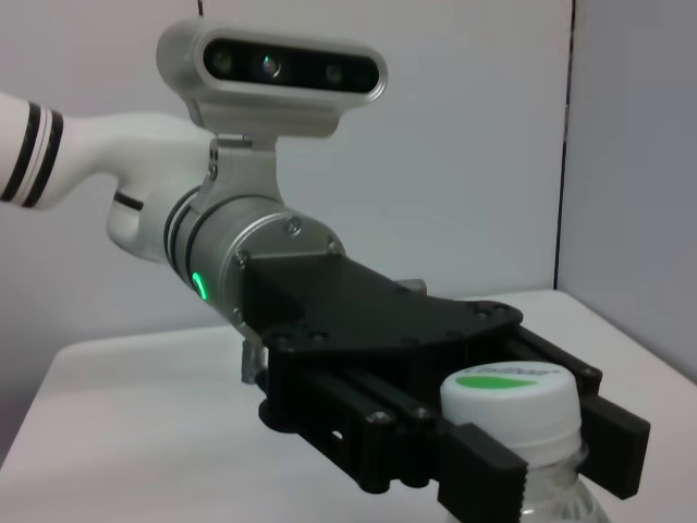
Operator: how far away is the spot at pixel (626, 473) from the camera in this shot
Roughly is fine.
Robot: 6 inches
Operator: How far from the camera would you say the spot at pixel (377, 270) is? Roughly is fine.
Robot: 31 inches
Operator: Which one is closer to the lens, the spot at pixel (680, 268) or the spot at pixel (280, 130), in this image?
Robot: The spot at pixel (280, 130)
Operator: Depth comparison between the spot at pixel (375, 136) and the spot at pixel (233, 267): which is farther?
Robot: The spot at pixel (375, 136)
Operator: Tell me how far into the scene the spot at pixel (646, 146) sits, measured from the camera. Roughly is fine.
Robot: 25 inches
